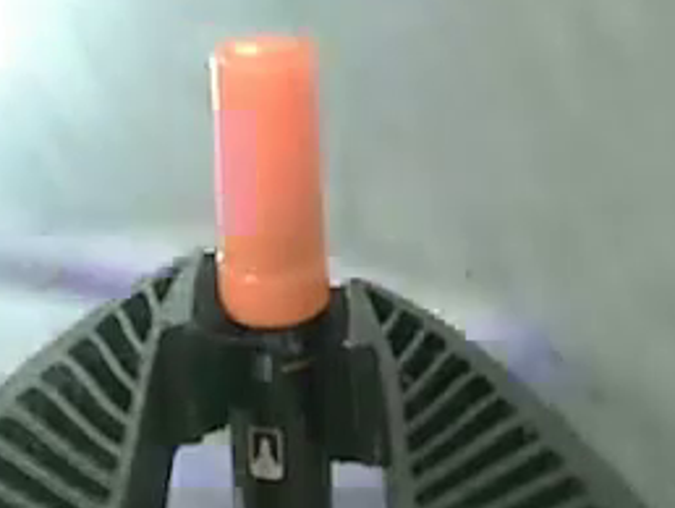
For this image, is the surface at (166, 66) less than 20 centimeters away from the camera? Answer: nope
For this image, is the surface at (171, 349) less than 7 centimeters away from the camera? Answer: nope
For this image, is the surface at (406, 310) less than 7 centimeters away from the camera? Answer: nope
